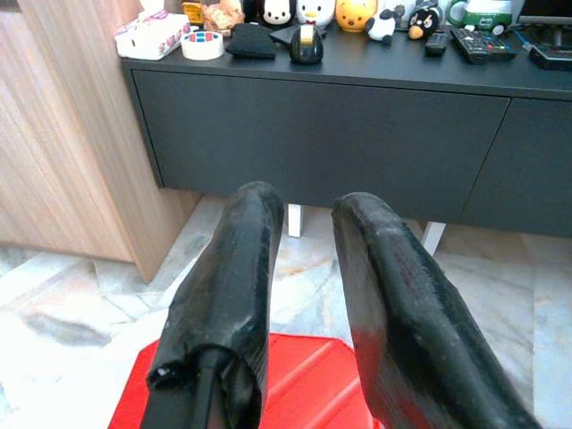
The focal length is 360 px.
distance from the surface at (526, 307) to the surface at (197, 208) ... 104.8 centimetres
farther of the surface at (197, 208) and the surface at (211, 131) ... The surface at (197, 208)
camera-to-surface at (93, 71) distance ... 72.4 centimetres
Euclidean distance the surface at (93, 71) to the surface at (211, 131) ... 26.5 centimetres
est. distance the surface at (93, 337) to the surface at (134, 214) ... 32.8 centimetres
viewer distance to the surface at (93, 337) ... 91.2 centimetres
